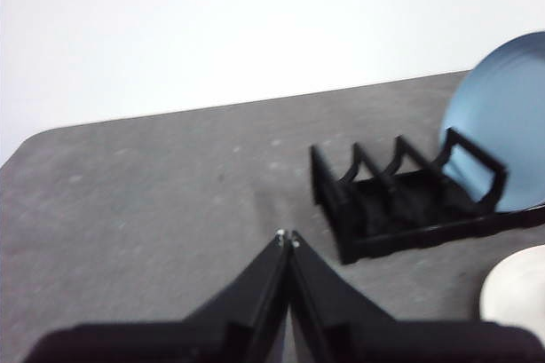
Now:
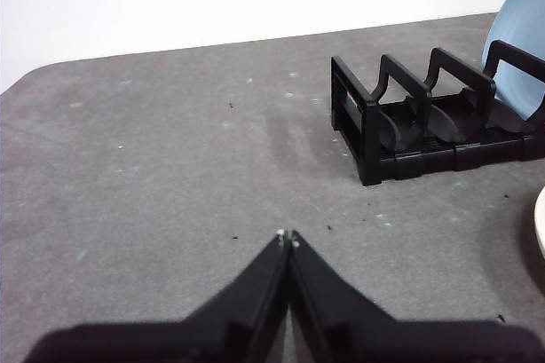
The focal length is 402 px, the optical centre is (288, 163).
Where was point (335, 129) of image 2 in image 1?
[315, 204]
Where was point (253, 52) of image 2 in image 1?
[239, 117]
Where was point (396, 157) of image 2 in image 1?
[367, 239]
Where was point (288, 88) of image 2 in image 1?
[272, 157]
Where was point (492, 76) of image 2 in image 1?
[447, 159]
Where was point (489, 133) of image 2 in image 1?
[448, 210]
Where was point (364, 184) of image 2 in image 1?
[342, 263]
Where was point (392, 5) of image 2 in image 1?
[365, 68]
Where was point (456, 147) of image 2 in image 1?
[418, 229]
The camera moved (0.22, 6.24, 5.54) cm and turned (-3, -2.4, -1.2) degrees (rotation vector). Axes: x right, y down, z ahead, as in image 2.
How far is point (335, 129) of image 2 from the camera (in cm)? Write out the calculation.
Match in image 1: (315, 204)
Lens distortion: small
With the camera's turn undone = (315, 204) rotated by (3, 2.4, 1.2) degrees = (331, 184)
Shift in y = 184 − 129 = 55 px
Pixels from centre = 184 − 163 = 21 px
Depth = (focal length × move down − pixels from centre × move ahead) ÷ shift = (402 × 6.24 − 21 × 5.54) ÷ 55 = (2508.48 − 116.34) ÷ 55 = 2392.14 ÷ 55 = 43.5 cm
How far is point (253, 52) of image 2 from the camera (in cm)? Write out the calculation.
Match in image 1: (239, 117)
Lens distortion: small
With the camera's turn undone = (239, 117) rotated by (3, 2.4, 1.2) degrees = (257, 95)
Shift in y = 95 − 52 = 43 px
Pixels from centre = 95 − 163 = -68 px
Depth = (focal length × move down − pixels from centre × move ahead) ÷ shift = (402 × 6.24 − (-68) × 5.54) ÷ 43 = (2508.48 − (-376.72)) ÷ 43 = 2885.2 ÷ 43 = 67.1 cm
